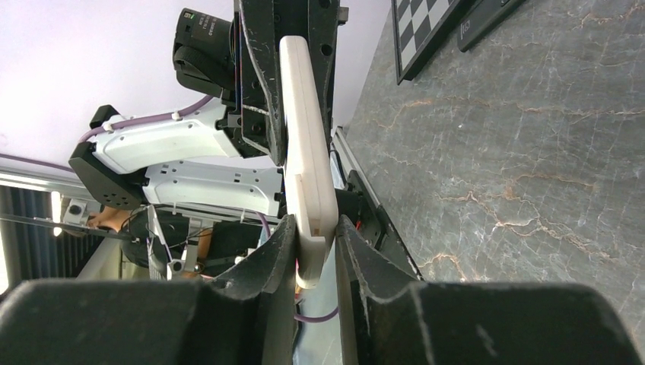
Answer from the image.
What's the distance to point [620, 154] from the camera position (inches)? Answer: 7.9
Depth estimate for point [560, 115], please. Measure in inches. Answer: 9.6
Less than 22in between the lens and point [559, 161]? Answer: Yes
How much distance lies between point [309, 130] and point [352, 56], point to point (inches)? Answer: 25.2
